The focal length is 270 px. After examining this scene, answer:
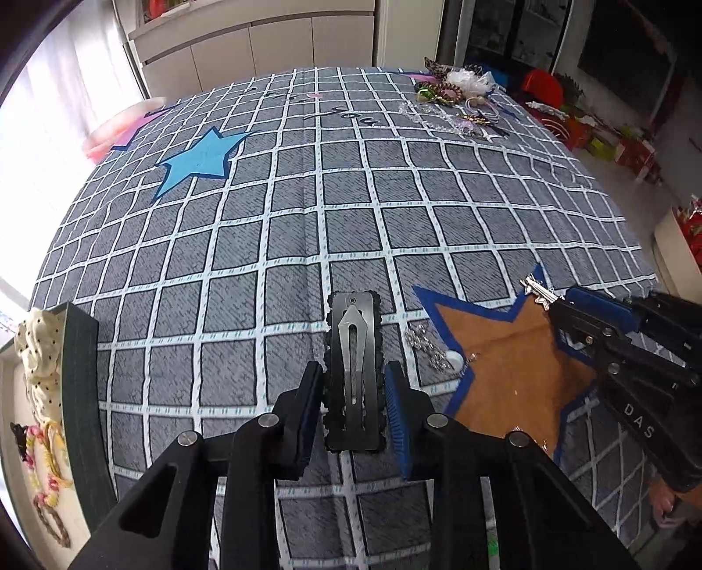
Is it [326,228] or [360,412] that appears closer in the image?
[360,412]

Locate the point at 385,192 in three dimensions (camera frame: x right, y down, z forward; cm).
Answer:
(2.4, -8.1, 19.4)

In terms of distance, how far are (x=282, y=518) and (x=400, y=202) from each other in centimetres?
21.3

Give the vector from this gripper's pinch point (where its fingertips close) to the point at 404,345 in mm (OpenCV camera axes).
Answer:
(27, -10, 10)

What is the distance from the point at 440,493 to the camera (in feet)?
0.166

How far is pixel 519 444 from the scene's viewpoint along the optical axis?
60 mm

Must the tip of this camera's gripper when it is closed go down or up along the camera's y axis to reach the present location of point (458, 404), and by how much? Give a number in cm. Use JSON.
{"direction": "down", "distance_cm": 2.0}

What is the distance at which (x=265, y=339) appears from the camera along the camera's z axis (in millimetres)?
139

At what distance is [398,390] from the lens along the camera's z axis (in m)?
0.097

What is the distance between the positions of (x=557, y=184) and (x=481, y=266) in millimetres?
197

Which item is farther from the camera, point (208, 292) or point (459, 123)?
point (459, 123)

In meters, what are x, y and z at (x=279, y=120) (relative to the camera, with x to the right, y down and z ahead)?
(-0.085, -0.204, 0.251)

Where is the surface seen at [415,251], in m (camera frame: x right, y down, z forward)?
(0.040, -0.031, 0.169)

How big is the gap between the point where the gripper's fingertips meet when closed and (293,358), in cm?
3.2

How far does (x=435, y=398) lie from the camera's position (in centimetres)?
12.8

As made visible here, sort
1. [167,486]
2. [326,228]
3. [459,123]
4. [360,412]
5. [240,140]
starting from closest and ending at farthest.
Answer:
[167,486] < [360,412] < [326,228] < [240,140] < [459,123]

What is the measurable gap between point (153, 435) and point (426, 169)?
28.0 cm

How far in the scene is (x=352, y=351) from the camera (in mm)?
129

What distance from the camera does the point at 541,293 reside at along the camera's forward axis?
6.11 inches

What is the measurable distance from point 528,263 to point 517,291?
0.100ft

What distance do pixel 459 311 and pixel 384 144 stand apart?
0.172 m

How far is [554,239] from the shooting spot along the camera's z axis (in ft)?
0.599

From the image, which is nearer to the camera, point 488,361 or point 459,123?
point 488,361

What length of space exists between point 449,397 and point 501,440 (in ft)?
0.200

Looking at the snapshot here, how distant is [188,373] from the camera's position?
0.129 meters

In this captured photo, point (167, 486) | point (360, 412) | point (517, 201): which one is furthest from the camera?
point (517, 201)

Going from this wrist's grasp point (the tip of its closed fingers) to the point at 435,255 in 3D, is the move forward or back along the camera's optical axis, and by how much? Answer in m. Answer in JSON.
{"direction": "forward", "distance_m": 0.038}
